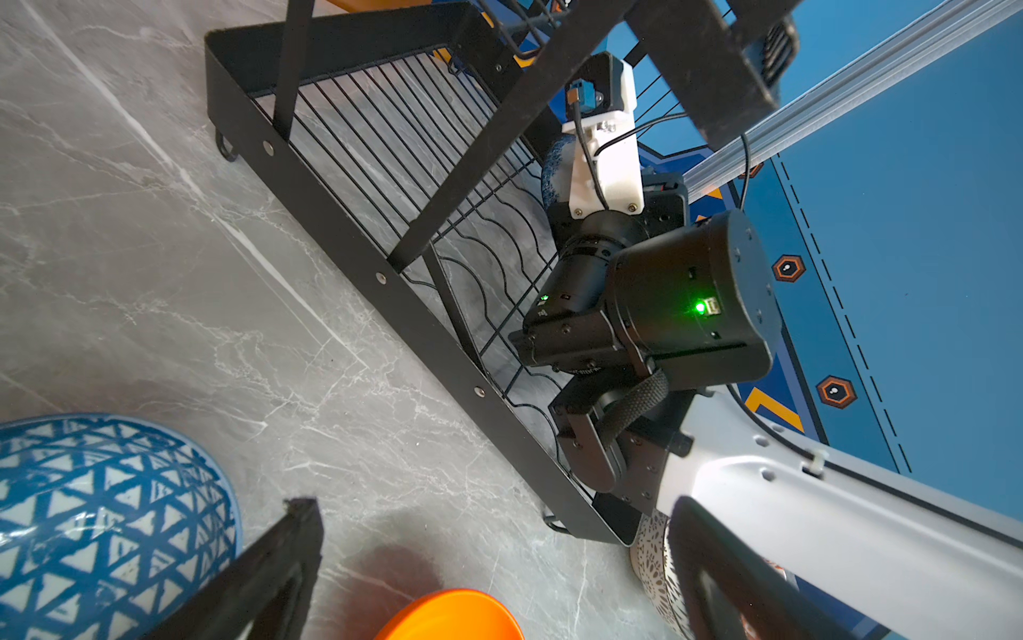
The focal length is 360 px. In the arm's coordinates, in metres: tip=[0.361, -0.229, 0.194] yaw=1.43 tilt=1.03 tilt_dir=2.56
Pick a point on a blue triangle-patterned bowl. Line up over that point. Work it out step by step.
Blue triangle-patterned bowl: at (99, 527)
Where the gripper would land: (331, 502)
Gap right in the picture ≈ -0.101 m
Gap up in the picture ≈ -0.007 m
Picture right, in the arm's axes = (cos(yaw), sin(yaw)) = (cos(1.43), sin(1.43)) = (0.140, 0.990)
Picture up, in the arm's axes = (-sin(yaw), cos(yaw)) = (-0.990, 0.140)
Move = gap right · picture right + gap up · picture up = -0.101 · (0.140, 0.990) + (-0.007) · (-0.990, 0.140) = (-0.007, -0.101) m
Target = tip + move = (0.361, -0.229) + (-0.007, -0.101) = (0.354, -0.330) m
Length of the move = √((-0.007)² + (-0.101)²) = 0.101 m
Already lined up (within 0.02 m)? 0.101 ≥ 0.02, so no
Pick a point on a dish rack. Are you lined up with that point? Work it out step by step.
Dish rack: at (324, 213)
Where the gripper would land: (331, 502)
Gap right in the picture ≈ -0.043 m
Gap up in the picture ≈ 0.162 m
Picture right, in the arm's axes = (cos(yaw), sin(yaw)) = (cos(1.43), sin(1.43)) = (0.140, 0.990)
Picture up, in the arm's axes = (-sin(yaw), cos(yaw)) = (-0.990, 0.140)
Move = gap right · picture right + gap up · picture up = -0.043 · (0.140, 0.990) + 0.162 · (-0.990, 0.140) = (-0.166, -0.020) m
Target = tip + move = (0.361, -0.229) + (-0.166, -0.020) = (0.195, -0.249) m
Length of the move = √((-0.166)² + (-0.020)²) = 0.167 m
Lined up (within 0.02 m)? 0.167 ≥ 0.02, so no
